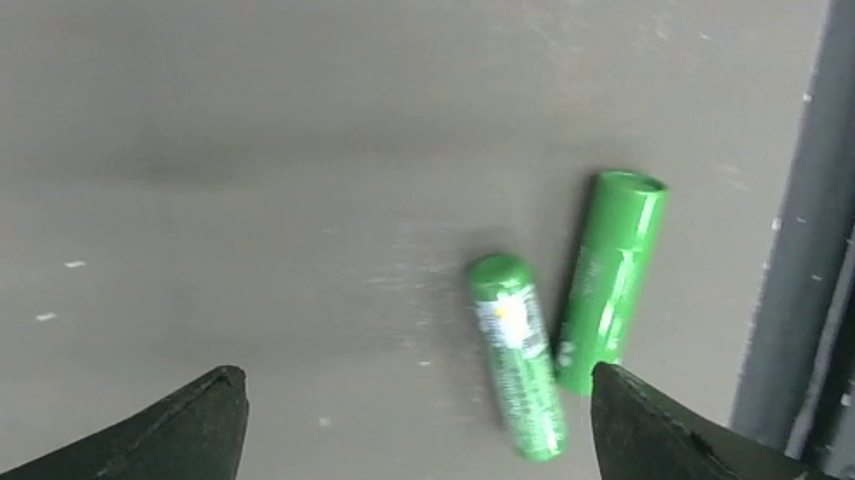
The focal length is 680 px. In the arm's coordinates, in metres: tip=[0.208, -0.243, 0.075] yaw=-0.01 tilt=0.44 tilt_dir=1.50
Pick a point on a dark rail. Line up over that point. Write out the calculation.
Dark rail: at (845, 226)
Spot straight below the gripper: (412, 271)
Offset right in the picture ≈ 0.143 m
Offset up in the picture ≈ 0.006 m
Picture right, in the arm's axes = (cos(yaw), sin(yaw)) = (cos(-0.01), sin(-0.01)) = (1.000, -0.010)
Picture up, in the arm's axes = (-sin(yaw), cos(yaw)) = (0.010, 1.000)
Move = offset right × picture right + offset up × picture up = 0.143 × (1.000, -0.010) + 0.006 × (0.010, 1.000) = (0.143, 0.005) m
Goal = tip + move = (0.208, -0.243) + (0.143, 0.005) = (0.351, -0.238) m
Length of the move = √(0.143² + 0.005²) = 0.143 m
Already lined up (within 0.02 m)? 0.143 ≥ 0.02, so no
